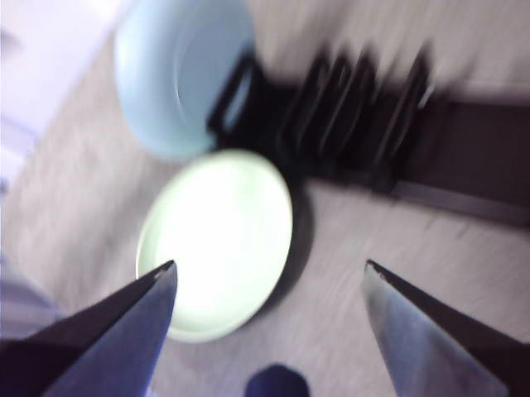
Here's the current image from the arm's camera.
Work out how far the gripper fingertips are from the blue plate at (x=179, y=71).
25.3 cm

Along the direction of approach, how far does the rack at (x=364, y=125) lie ahead of the tips?
24.7 cm

What's the planar correction from the current tool axis to the rack at (x=364, y=125)?
9.1 cm right, then 0.7 cm up

Guess how far the green plate at (x=216, y=241) is from the lens.
41.9 cm

What is the lateral distance, with direction, from the gripper tips to the green plate at (x=216, y=241)?
6.1 cm left

